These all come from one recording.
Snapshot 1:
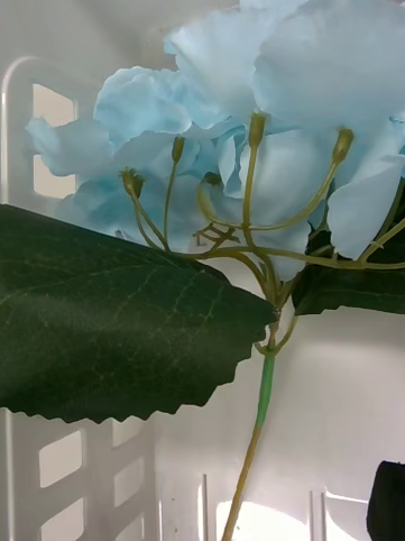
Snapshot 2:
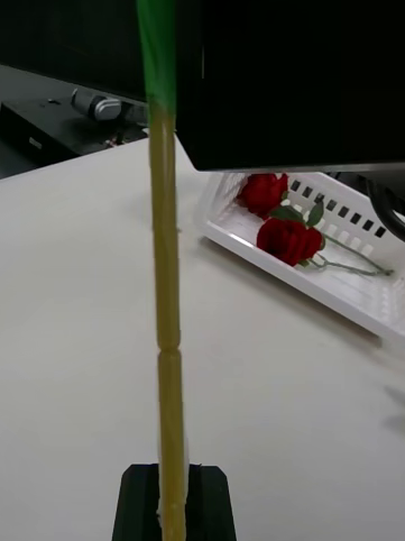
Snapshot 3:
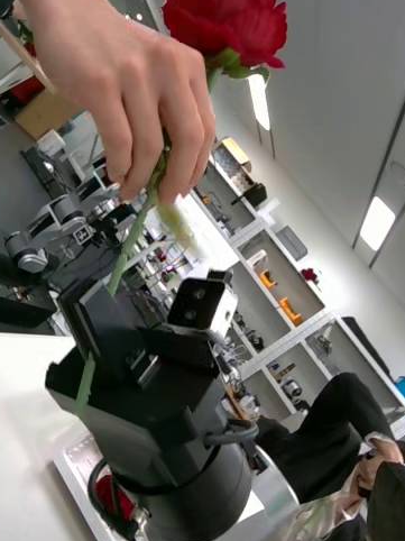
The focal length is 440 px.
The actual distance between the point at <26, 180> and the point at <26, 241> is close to 231.9 centimetres.
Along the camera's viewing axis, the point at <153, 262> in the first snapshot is 11.6 centimetres out.
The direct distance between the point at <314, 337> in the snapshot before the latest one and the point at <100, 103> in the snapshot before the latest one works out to 203.9 centimetres.
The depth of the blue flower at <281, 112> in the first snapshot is 10.6 centimetres.
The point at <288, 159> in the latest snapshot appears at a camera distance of 545.2 centimetres.
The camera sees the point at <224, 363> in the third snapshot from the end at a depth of 9.5 centimetres.
